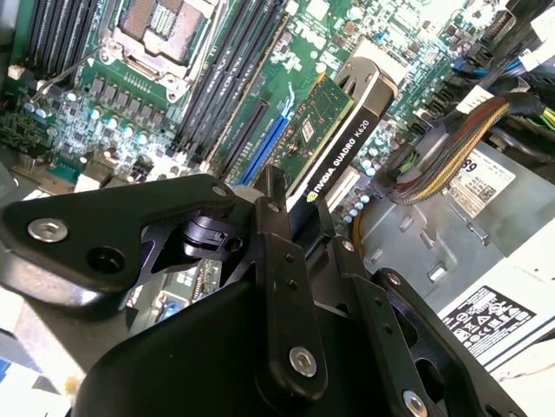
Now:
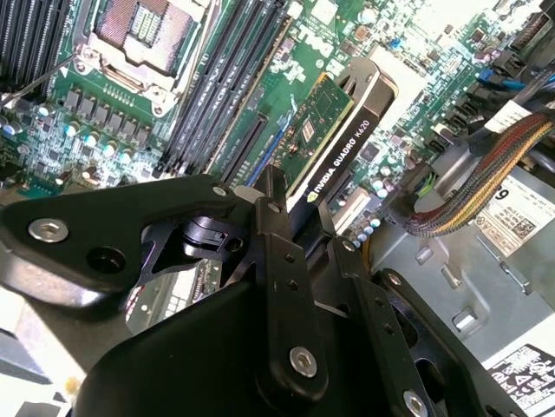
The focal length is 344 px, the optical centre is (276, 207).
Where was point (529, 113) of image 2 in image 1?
[492, 96]
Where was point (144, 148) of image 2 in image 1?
[158, 131]
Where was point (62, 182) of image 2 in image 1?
[86, 160]
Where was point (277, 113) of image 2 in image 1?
[276, 99]
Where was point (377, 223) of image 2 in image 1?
[367, 199]
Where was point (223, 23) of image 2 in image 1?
[230, 19]
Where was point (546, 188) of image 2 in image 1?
[505, 159]
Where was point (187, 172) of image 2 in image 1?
[197, 152]
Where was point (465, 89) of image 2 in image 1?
[442, 77]
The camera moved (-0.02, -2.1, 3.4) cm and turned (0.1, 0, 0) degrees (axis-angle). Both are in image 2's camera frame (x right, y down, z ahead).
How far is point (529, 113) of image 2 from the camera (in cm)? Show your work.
Same point in image 1: (492, 96)
Lens distortion: small
Corrected for the turn = (492, 96) rotated by (-0.1, 0, 0) degrees = (492, 97)
Parallax in x = 492 - 529 = -37 px
Pixels from centre = 492 - 276 = 216 px
Depth = (focal length * move right - pixels from centre * move ahead) / parallax = (344 * (-0.02) - 216 * 3.4) / (-37) = (-6.88 - 734.4) / (-37) = -741.28 / (-37) = 20.0 cm
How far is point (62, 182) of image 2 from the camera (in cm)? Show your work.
Same point in image 1: (86, 160)
Lens distortion: small
Corrected for the turn = (86, 160) rotated by (-0.1, 0, 0) degrees = (86, 161)
Parallax in x = 86 - 62 = 24 px
Pixels from centre = 86 - 276 = -190 px
Depth = (focal length * move right - pixels from centre * move ahead) / parallax = (344 * (-0.02) - (-190) * 3.4) / 24 = (-6.88 - (-646)) / 24 = 639.12 / 24 = 26.6 cm
